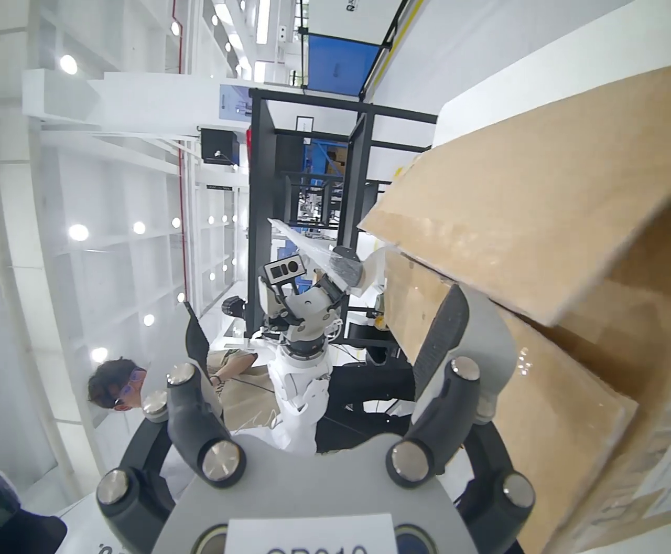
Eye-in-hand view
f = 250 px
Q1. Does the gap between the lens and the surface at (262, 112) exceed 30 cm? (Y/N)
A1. Y

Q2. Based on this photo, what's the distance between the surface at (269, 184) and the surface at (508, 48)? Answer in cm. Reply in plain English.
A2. Taking depth into account, the surface at (269, 184) and the surface at (508, 48) are 126.6 cm apart.

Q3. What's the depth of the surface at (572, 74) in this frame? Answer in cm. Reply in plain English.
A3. The camera is separated from the surface at (572, 74) by 26.3 cm.

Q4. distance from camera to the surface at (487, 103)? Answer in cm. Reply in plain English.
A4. The surface at (487, 103) lies at roughly 42.2 cm from the camera.

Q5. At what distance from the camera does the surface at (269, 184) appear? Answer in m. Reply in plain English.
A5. The camera is separated from the surface at (269, 184) by 0.965 m.

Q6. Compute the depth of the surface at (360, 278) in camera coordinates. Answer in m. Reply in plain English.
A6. The distance between the lens and the surface at (360, 278) is 0.302 m.

